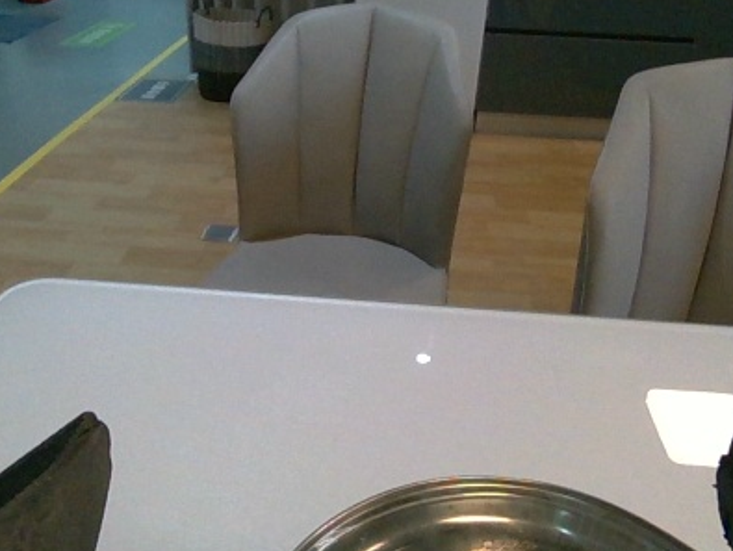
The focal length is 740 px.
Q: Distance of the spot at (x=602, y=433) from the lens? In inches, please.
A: 25.1 inches, roughly.
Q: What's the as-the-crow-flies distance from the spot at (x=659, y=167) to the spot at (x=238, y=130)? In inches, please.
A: Around 30.6 inches.
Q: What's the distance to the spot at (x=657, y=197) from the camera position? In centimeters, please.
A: Close to 117.2 centimeters.
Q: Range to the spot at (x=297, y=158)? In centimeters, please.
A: Looks like 153.9 centimeters.
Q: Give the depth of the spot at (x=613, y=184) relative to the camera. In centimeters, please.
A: 113.8 centimeters, roughly.
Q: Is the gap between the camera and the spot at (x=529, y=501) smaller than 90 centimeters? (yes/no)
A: yes
